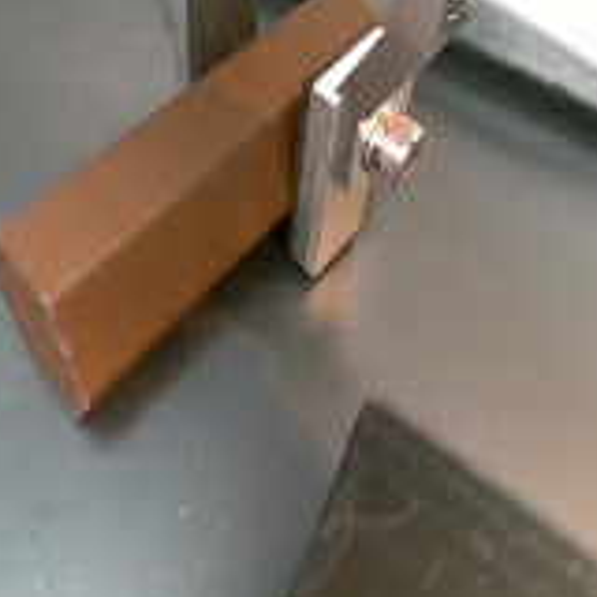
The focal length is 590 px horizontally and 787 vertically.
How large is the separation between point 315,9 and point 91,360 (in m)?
0.094

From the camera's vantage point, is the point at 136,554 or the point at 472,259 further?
the point at 472,259

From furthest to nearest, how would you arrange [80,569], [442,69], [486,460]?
[442,69]
[486,460]
[80,569]

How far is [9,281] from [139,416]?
34mm

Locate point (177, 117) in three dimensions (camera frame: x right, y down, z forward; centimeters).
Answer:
(-2.8, -3.1, 13.1)

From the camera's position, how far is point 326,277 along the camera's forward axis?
0.473 feet

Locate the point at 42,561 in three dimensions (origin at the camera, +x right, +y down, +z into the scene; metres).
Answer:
(-0.047, 0.036, 0.102)

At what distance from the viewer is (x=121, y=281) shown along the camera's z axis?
11.3 centimetres

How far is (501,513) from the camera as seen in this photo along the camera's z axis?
0.080m

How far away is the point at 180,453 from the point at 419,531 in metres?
0.053

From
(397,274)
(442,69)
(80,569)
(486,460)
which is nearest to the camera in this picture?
(80,569)

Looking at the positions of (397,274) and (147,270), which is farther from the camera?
(397,274)

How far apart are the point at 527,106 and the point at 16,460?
0.161m

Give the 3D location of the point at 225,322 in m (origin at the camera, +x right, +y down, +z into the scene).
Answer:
(-0.017, 0.004, 0.133)

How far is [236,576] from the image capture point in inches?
4.20

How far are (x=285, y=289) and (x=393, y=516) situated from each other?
6.5 centimetres

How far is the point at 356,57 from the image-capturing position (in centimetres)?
12.7

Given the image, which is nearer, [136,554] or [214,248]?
[136,554]

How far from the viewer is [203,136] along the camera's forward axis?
0.129 meters

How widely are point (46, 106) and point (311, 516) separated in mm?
113

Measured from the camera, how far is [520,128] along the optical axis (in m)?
0.183

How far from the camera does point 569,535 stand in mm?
121

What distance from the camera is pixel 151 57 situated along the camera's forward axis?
0.176 meters
